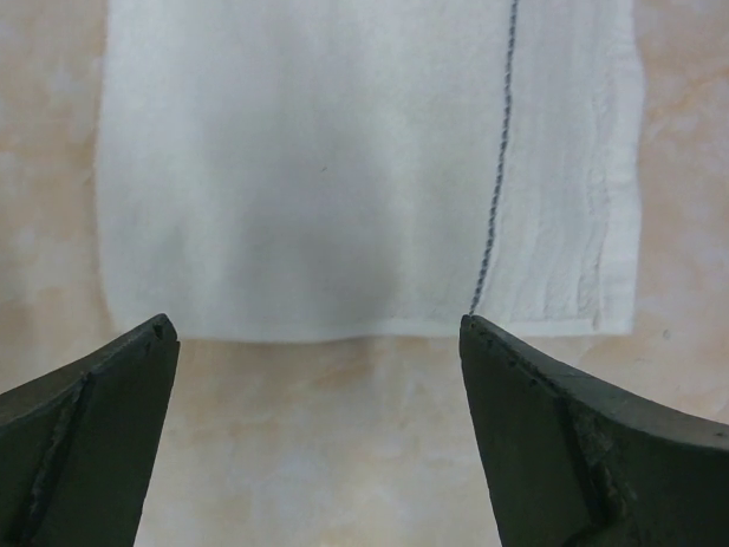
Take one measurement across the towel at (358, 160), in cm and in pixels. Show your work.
Physical size ~ 20.9 cm
Opposite edges: (96, 160), (635, 160)
Size in pixels = 635 - 96 = 539 px
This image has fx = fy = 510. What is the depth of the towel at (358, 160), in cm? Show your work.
Depth = focal length * physical size / size in pixels = 510 * 20.9 / 539 = 19.8 cm
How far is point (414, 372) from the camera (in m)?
0.19
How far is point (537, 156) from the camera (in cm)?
19.8
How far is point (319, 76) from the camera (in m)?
0.20
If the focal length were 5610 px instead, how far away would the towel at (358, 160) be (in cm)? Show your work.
Depth = focal length * physical size / size in pixels = 5610 * 20.9 / 539 = 217.5 cm
